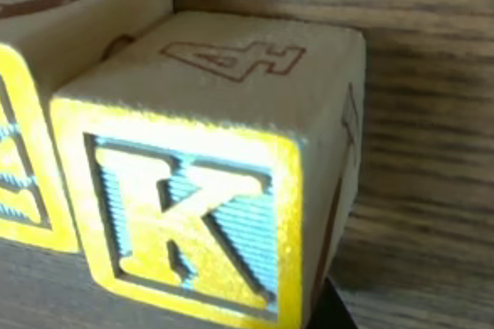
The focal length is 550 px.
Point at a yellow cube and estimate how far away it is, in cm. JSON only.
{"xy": [209, 121], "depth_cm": 5.5}
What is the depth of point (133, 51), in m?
0.069
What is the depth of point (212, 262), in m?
0.063
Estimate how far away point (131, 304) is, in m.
0.124
